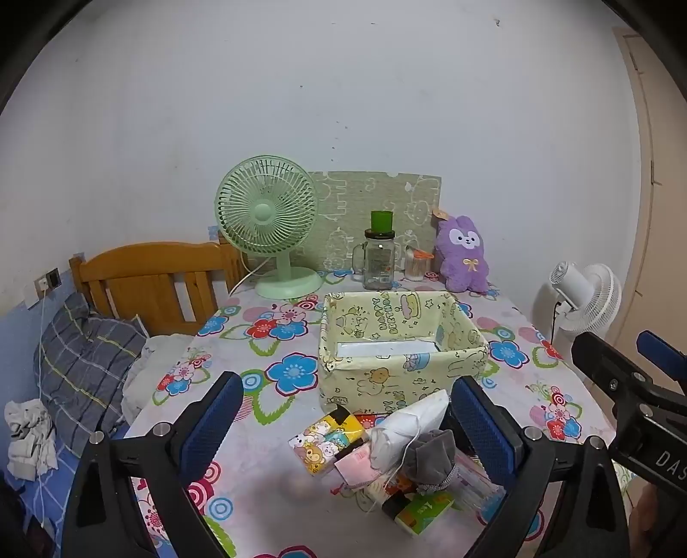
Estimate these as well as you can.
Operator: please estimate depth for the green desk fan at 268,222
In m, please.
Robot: 0.481 m
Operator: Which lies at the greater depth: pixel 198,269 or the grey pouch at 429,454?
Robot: Pixel 198,269
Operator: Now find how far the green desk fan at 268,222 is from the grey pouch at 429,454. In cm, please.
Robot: 46.1 cm
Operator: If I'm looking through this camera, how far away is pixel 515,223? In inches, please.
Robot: 27.1 in
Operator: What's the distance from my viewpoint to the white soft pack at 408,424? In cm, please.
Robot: 20.3 cm
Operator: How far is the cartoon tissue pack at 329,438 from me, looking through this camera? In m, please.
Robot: 0.239 m
